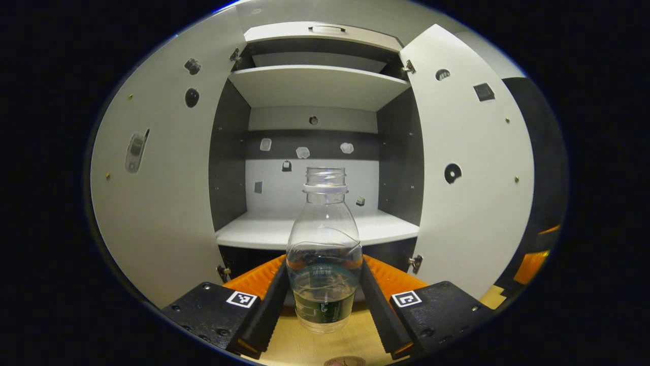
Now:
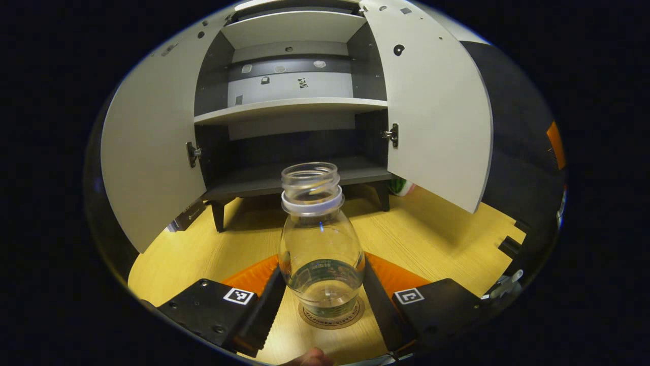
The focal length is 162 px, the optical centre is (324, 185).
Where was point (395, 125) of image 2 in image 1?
[419, 257]
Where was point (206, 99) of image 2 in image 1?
[221, 199]
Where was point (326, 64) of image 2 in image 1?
[354, 149]
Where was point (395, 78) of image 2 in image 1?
[436, 210]
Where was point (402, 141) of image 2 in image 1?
[423, 274]
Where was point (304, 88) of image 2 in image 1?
hidden
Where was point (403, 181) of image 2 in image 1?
hidden
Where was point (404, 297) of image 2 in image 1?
on the gripper
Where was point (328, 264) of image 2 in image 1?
moved
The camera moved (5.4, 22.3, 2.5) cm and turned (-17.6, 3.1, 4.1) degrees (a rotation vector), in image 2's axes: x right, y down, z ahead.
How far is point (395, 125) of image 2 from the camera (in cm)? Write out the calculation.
Match in image 1: (419, 257)
Lens distortion: too large to triangulate
Depth by eye ≈ 30.9 cm
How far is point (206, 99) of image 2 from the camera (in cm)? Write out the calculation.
Match in image 1: (221, 199)
Lens distortion: too large to triangulate
Depth by eye ≈ 29.4 cm
